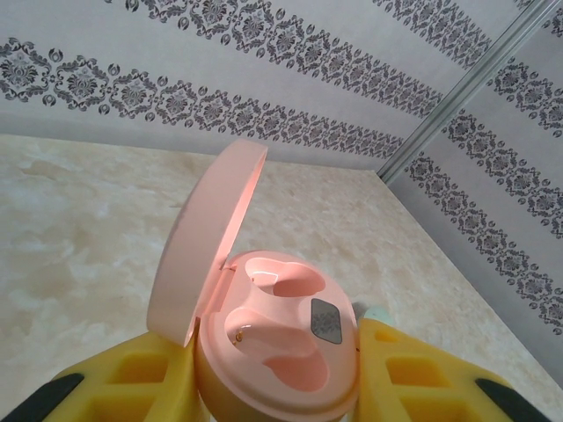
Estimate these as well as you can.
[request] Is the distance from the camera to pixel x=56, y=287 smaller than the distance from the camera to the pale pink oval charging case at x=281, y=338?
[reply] No
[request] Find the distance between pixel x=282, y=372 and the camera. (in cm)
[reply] 7.8 centimeters
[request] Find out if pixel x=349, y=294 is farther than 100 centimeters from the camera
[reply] No
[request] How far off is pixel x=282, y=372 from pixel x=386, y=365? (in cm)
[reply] 2.3 centimeters
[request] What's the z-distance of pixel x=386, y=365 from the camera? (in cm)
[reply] 7.1 centimeters
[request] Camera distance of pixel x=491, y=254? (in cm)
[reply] 77.8 centimeters
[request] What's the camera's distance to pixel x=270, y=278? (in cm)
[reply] 10.9 centimeters
